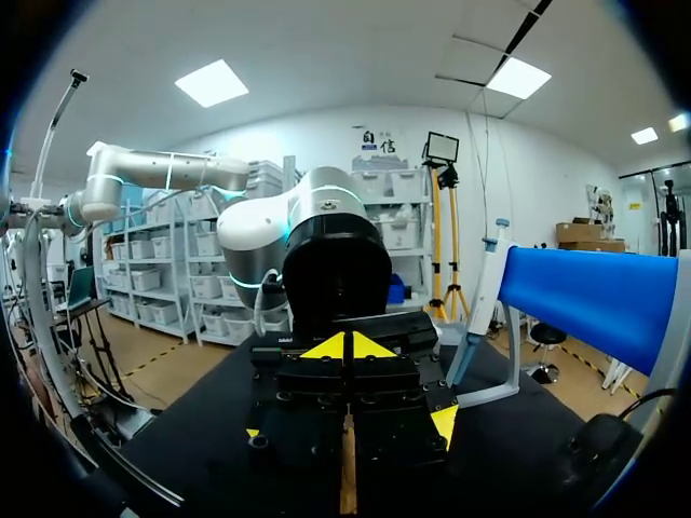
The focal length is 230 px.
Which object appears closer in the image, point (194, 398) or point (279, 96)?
point (194, 398)

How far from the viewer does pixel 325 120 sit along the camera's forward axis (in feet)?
7.54

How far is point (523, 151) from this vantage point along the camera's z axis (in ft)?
7.12

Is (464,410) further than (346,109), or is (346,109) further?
(346,109)

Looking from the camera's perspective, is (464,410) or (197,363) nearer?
(464,410)

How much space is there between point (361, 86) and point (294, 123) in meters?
0.90

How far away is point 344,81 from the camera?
1.80 m

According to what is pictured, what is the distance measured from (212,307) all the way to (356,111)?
9.243ft

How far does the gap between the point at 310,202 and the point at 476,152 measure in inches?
107.79

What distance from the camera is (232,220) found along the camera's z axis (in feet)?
0.85

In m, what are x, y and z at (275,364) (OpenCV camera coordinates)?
(-0.050, 0.076, 0.135)

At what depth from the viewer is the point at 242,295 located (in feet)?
1.03

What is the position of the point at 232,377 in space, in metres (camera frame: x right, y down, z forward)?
(-0.259, 0.277, 0.399)

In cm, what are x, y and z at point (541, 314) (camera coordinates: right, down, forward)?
(17.9, 5.9, 15.1)

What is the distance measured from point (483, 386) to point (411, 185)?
1664 millimetres

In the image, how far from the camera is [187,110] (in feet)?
5.64

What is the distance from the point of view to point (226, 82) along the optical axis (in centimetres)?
146.6

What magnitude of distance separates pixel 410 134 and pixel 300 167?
1285 millimetres

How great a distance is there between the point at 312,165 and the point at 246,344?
2.12 metres

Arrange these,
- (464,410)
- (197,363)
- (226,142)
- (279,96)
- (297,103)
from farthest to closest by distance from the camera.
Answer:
(226,142), (297,103), (279,96), (197,363), (464,410)

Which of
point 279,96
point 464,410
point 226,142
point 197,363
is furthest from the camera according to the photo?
point 226,142

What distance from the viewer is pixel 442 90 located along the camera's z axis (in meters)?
1.85

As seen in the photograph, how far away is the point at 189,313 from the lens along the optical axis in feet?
7.08
